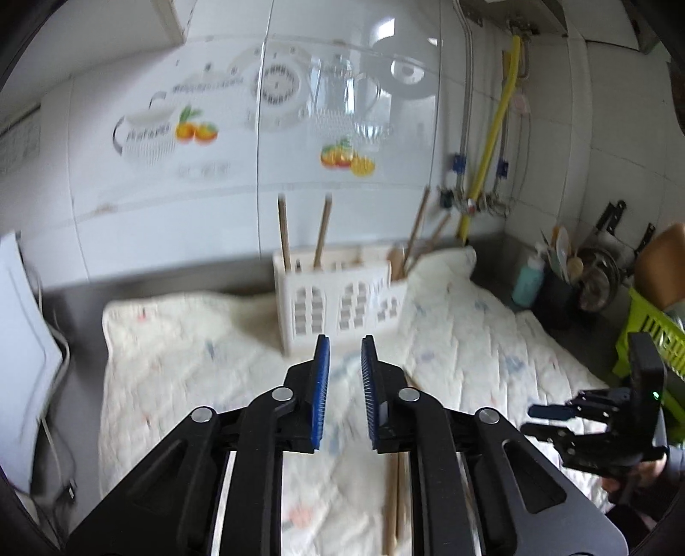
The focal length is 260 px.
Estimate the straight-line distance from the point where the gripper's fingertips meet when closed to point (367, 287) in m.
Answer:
0.23

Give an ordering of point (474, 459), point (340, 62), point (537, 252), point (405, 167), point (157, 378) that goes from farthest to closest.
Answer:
1. point (537, 252)
2. point (405, 167)
3. point (340, 62)
4. point (157, 378)
5. point (474, 459)

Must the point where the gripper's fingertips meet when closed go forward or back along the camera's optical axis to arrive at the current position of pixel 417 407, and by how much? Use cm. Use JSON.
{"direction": "back", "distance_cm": 6.4}

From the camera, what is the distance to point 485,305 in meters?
0.53

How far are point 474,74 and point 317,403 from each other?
664 mm

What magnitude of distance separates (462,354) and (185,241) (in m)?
0.48

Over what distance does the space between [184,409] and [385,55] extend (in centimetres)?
62.1

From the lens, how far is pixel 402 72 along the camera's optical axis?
361 millimetres

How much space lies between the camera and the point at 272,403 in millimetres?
67

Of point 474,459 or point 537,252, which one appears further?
point 537,252

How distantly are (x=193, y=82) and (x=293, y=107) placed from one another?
16.2 cm

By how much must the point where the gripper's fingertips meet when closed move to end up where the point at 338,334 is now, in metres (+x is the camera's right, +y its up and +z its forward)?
(-0.010, -0.048, 0.242)

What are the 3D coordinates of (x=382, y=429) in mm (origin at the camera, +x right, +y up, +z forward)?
(10, -42, 63)

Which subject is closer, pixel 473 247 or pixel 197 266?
pixel 197 266

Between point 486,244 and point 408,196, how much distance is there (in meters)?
0.29

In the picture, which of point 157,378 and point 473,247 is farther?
point 473,247

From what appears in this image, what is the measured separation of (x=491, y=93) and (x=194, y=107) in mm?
621

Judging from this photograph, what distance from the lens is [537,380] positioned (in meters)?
0.32

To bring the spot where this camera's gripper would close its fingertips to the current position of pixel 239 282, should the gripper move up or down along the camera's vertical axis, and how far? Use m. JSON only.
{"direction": "up", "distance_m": 0.025}

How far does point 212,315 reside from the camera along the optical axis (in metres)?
0.39

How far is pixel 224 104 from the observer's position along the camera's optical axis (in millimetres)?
288

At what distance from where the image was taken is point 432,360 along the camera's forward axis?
38.1 centimetres

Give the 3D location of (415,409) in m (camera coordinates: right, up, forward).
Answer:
(0.020, -0.037, 0.065)

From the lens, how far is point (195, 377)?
1.011ft

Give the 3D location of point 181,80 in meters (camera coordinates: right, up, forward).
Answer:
(-0.231, 0.279, 0.240)

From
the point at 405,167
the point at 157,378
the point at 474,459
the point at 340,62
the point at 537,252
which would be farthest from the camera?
the point at 537,252

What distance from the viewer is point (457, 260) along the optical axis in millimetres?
572
